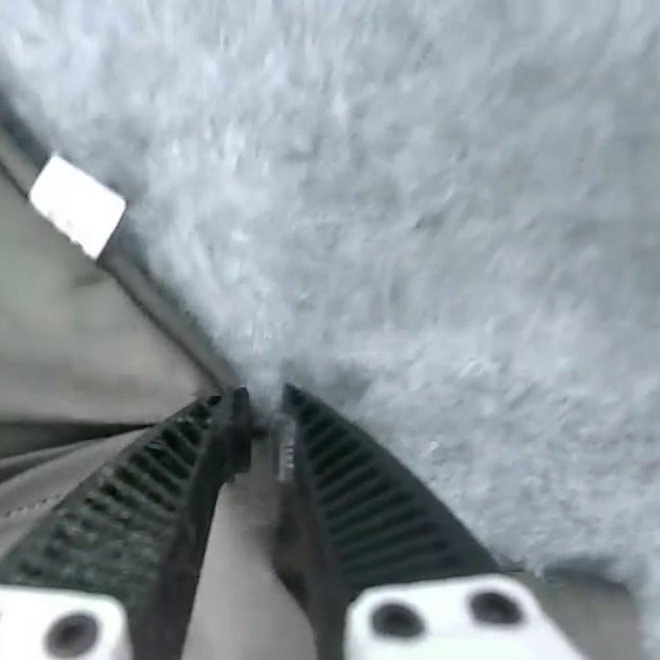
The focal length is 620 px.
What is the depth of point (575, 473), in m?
0.147
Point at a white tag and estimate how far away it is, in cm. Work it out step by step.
Pixel: (76, 206)
Opposite edges: (59, 230), (93, 178)
Apparent span = sqrt((93 - 59)^2 + (230 - 178)^2) = 62 px
Actual span: about 1.2 cm
Depth = focal length * actual span / apparent span = 620 * 1.2 / 62 = 12.0 cm
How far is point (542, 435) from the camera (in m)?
0.143
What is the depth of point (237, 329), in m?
0.133
